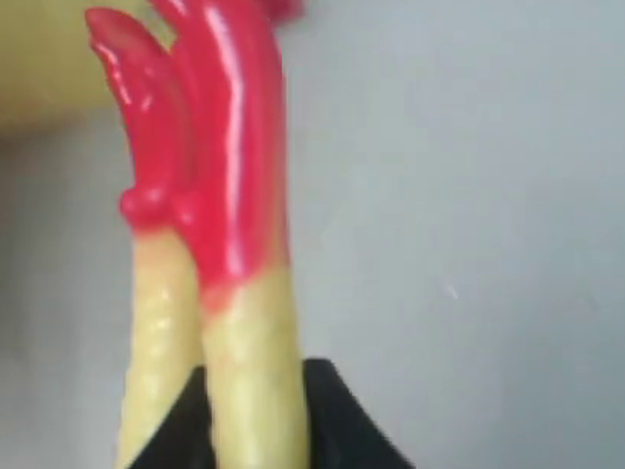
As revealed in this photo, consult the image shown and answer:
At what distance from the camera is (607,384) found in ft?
1.244

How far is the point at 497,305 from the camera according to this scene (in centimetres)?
36.8

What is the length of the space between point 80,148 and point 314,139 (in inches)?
4.27

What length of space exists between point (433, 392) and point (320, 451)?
0.261m

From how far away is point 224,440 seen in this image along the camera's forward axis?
0.091 m

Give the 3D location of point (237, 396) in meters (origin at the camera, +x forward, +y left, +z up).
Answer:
(0.091, 0.009, -0.020)

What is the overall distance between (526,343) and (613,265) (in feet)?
0.234

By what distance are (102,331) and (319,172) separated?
0.122 meters

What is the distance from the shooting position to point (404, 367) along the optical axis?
1.119 feet

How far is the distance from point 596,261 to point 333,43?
174 mm

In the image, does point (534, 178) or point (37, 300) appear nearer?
point (37, 300)

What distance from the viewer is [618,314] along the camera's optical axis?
0.393 m

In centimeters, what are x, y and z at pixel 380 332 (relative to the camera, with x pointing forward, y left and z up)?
(34.1, -3.0, -4.4)

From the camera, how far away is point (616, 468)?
367 mm

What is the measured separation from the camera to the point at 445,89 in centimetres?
38.9

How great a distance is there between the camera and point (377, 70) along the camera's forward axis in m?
0.376

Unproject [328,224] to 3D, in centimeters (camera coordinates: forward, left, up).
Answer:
(34.5, -0.7, 0.5)

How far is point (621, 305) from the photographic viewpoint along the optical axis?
0.396 metres

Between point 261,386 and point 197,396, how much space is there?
0.052 feet

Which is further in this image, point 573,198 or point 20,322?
point 573,198

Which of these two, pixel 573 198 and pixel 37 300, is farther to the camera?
pixel 573 198
